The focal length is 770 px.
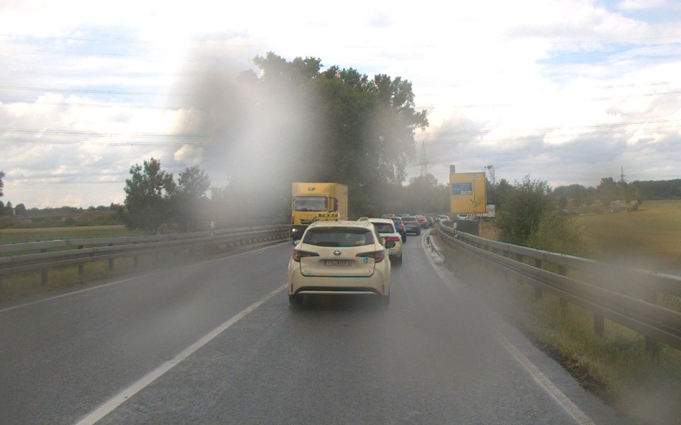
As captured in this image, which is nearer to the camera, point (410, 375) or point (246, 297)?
point (410, 375)

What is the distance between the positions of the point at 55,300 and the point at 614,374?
1021 cm

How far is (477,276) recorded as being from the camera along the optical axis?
708 inches

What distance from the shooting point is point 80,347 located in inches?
359

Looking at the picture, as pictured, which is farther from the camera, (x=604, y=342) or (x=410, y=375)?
(x=604, y=342)

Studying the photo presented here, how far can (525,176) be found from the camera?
27.3 m

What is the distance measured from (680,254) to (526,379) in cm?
7032

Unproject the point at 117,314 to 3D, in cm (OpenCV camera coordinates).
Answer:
(-340, 148, 1188)

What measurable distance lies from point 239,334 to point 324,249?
2834mm

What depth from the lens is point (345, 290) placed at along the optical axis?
1238 centimetres

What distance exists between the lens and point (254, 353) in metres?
8.73

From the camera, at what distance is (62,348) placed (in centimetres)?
911

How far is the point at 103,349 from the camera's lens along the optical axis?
358 inches

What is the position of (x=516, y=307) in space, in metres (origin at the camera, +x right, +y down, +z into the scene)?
(2.82, 1.44, 12.16)

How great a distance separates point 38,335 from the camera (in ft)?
33.2

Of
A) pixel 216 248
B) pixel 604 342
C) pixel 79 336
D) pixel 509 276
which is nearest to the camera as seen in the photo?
pixel 604 342

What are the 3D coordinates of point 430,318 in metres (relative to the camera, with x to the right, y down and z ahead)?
(1.37, 1.53, 11.50)

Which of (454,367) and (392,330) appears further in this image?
(392,330)

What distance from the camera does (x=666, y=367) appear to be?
286 inches

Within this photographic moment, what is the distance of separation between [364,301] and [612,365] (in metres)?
5.71

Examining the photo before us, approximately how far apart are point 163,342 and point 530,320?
5088mm

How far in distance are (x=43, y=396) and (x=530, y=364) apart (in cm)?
469

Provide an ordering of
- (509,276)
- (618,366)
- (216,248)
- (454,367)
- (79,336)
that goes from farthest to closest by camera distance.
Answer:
(216,248) > (509,276) > (79,336) > (454,367) > (618,366)
